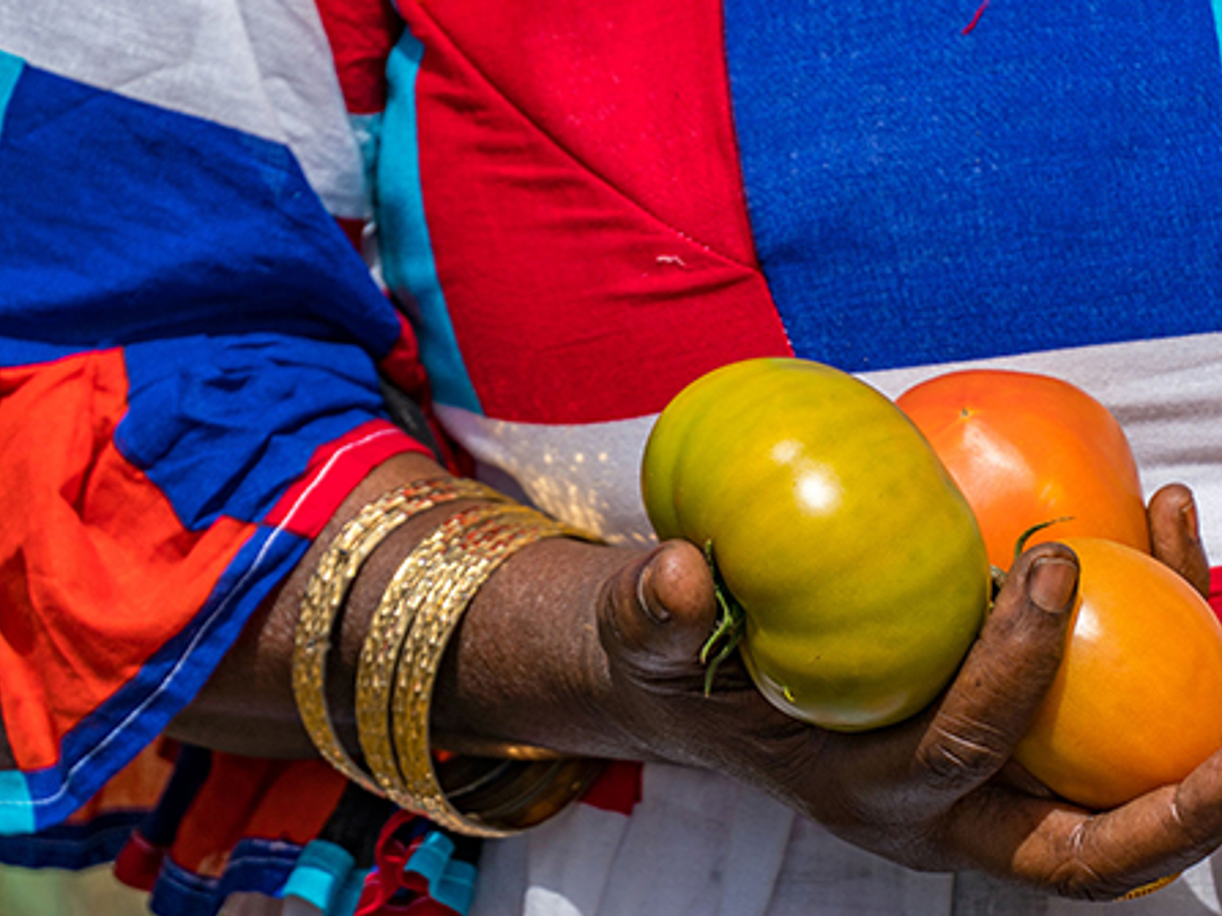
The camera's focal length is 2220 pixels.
> Let me know the depth of the ripe tomato located at <821, 537>.
18.9 inches
> What's the physical length of the ripe tomato located at <821, 537>?
3.4 inches
